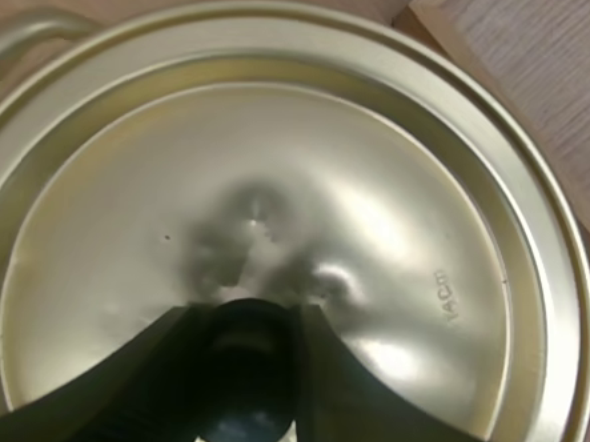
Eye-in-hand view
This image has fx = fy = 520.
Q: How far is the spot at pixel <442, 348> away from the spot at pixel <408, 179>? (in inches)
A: 1.9
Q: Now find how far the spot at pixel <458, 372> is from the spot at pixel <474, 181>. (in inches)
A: 2.2
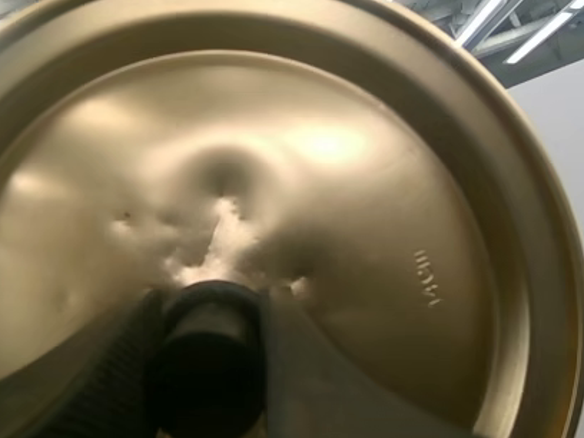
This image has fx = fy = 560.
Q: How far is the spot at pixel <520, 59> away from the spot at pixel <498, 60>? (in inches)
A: 7.9
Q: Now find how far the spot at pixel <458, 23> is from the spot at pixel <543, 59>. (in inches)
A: 35.9
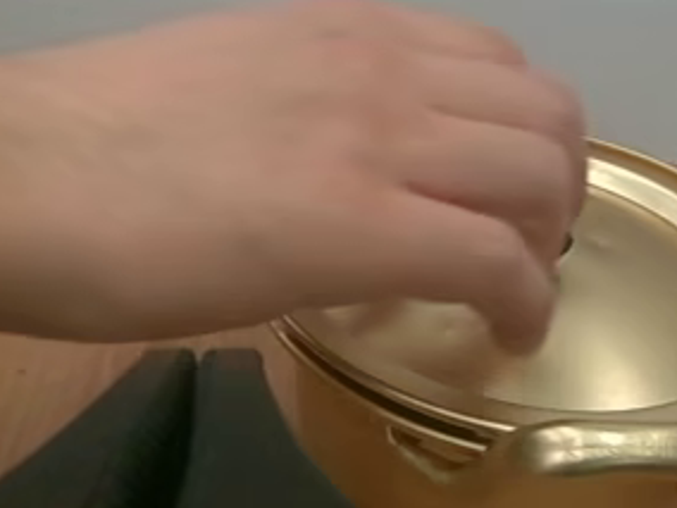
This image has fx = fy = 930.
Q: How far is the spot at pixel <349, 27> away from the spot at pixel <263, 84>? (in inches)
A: 1.0
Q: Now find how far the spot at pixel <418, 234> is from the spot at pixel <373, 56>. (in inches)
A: 1.5
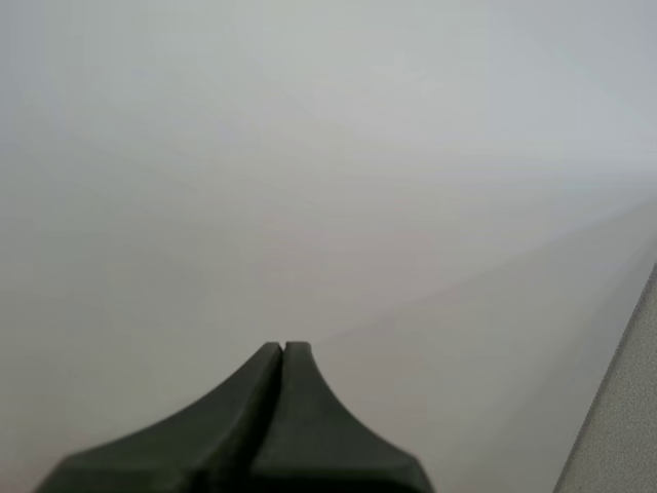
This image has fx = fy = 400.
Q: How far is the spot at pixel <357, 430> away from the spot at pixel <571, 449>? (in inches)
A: 23.1
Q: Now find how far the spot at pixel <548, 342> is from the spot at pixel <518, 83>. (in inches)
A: 11.6
